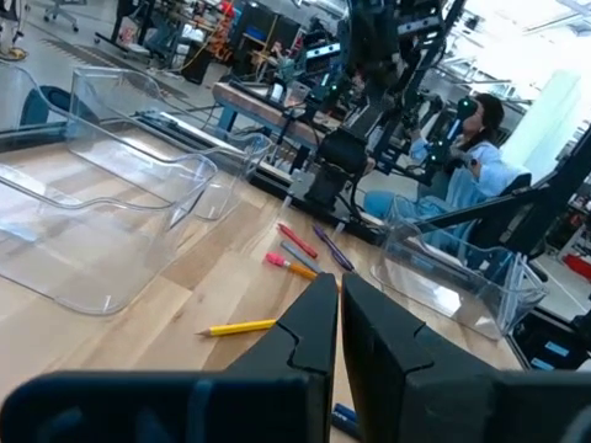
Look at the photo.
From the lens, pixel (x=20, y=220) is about 366 mm away.
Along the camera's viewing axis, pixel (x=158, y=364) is 295 mm out.
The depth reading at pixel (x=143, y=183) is 533 mm.
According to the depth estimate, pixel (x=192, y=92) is 4716 mm from the camera.
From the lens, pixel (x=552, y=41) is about 4126 mm away.
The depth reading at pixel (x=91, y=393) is 35 mm.
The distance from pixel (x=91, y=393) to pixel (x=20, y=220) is 404 mm.
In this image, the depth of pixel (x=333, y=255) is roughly 607 mm.
